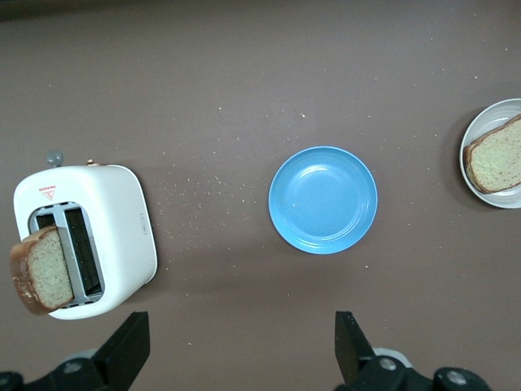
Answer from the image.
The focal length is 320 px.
Sideways bump of the toaster with the gripper: trailing edge is left or right, camera view?
[A] left [B] right
Answer: [B]
Does the toaster appear somewhere other than right of the photo's centre?
[A] no [B] yes
Answer: [B]
